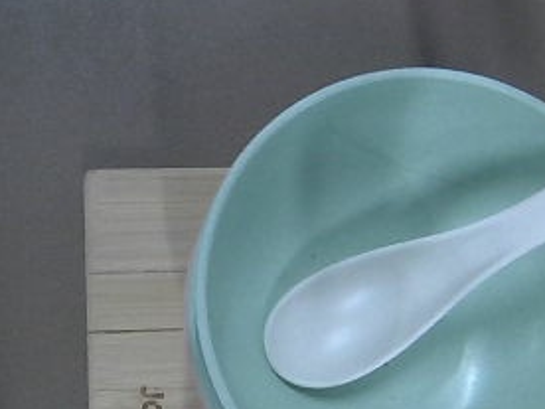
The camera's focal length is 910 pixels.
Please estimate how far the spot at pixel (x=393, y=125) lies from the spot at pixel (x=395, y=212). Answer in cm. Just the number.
3.6
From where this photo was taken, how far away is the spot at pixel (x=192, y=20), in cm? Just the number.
38.3
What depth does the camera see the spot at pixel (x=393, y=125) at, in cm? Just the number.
29.1
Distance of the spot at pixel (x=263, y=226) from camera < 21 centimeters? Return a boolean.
False
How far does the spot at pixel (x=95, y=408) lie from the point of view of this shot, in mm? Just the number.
338
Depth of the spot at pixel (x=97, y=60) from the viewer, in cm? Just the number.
37.3
